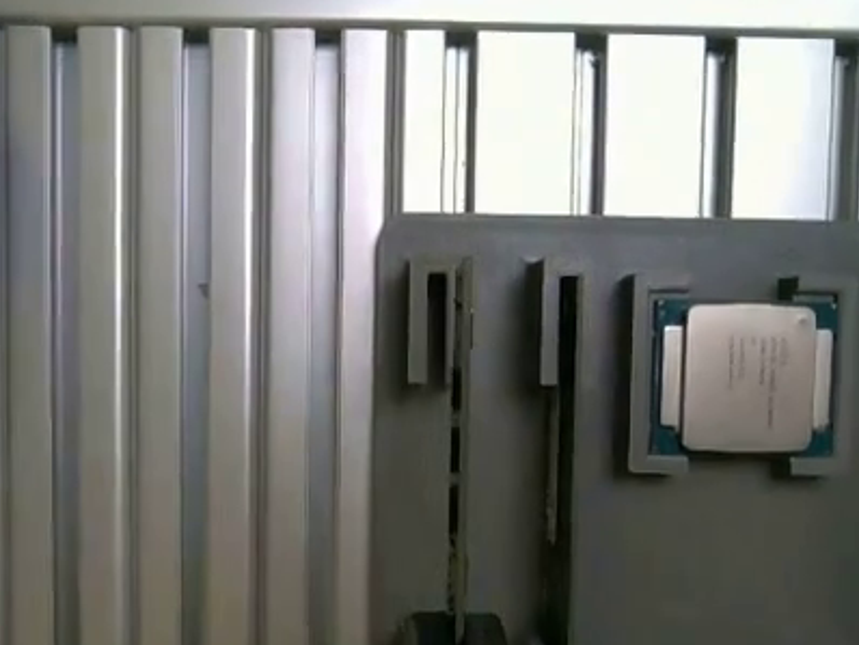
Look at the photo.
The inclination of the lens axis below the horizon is 86°.
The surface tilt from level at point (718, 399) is 2°.
